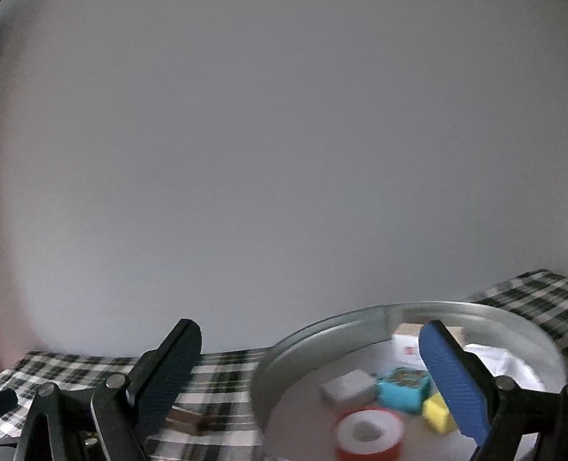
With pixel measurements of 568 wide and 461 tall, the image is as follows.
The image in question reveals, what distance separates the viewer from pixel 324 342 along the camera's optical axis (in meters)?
0.304

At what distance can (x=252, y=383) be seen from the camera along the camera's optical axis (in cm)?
20.2

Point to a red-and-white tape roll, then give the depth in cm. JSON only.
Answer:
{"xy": [370, 436], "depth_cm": 16.1}

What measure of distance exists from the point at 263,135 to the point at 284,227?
0.436ft

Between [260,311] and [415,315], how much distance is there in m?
0.218

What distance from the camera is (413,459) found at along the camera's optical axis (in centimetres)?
14.0

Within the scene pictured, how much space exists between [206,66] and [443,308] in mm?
467

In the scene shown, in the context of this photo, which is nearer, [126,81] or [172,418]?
[172,418]

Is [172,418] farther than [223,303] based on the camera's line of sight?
No

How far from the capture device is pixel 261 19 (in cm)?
35.3

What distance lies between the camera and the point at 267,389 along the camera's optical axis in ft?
0.758

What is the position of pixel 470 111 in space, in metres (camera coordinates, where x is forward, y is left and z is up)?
(0.376, -0.315, 0.213)

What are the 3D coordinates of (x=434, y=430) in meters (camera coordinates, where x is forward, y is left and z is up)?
(0.160, -0.118, -0.162)

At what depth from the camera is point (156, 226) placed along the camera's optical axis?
0.394 meters

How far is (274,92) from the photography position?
1.225ft

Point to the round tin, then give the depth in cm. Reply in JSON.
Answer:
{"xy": [306, 353], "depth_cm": 29.1}

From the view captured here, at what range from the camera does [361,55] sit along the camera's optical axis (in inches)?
14.34

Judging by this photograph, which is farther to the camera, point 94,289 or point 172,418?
point 94,289

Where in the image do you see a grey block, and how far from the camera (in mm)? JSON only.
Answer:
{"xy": [349, 388], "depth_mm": 225}

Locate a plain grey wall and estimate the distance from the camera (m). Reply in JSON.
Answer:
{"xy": [288, 133], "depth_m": 0.381}

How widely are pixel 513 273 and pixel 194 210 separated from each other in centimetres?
58.3
